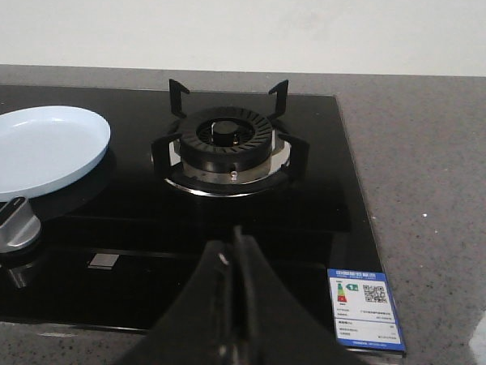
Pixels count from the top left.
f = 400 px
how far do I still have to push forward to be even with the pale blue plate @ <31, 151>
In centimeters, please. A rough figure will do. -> ~36 cm.
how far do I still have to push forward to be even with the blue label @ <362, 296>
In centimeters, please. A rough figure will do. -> ~16 cm.
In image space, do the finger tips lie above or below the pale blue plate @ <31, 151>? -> Below.
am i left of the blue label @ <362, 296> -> Yes.
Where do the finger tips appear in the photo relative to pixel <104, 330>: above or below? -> Above.
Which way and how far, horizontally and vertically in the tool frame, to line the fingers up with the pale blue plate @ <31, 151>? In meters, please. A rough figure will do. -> 0.24 m to the left, then 0.09 m down.
